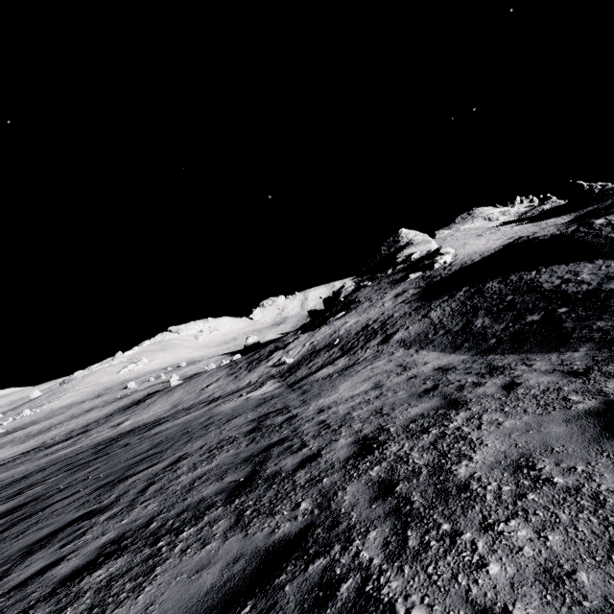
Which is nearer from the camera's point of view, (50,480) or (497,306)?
(50,480)

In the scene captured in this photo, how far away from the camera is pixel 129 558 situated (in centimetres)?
389

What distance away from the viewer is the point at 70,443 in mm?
26844

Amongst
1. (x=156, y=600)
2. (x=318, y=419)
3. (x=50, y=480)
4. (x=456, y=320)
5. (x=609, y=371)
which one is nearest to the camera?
(x=156, y=600)

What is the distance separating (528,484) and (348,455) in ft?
8.34

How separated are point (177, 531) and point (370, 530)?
2.90 metres

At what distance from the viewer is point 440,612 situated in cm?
184

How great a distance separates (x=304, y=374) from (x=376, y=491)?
1689 cm

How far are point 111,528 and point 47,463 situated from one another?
790 inches

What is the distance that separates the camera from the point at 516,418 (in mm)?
4312

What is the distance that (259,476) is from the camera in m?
5.26

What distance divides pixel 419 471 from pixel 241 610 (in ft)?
7.37

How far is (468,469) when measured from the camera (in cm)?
334

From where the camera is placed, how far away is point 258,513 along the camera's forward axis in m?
3.92

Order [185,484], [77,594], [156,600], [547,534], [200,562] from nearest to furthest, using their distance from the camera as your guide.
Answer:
[547,534] < [156,600] < [200,562] < [77,594] < [185,484]

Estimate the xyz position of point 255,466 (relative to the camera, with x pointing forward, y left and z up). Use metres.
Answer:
(5.84, 0.98, -3.04)

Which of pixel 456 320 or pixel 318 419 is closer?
pixel 318 419

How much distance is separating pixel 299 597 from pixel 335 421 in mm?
4925

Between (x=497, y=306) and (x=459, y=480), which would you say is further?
(x=497, y=306)

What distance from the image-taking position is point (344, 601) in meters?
2.16

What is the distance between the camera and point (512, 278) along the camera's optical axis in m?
18.3

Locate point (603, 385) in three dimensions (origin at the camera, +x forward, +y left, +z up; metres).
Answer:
(4.60, -4.45, -1.17)

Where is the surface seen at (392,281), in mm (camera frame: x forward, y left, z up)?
(46656, -13049, 3864)
